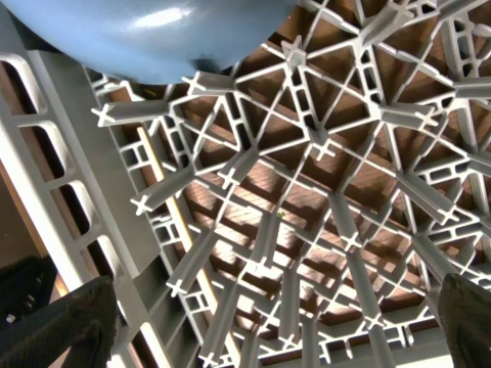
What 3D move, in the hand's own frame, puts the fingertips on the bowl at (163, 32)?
Move 5.5 cm left, 7.1 cm up and 9.6 cm forward.

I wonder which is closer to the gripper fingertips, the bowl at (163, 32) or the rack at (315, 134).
The bowl — that one's closer.

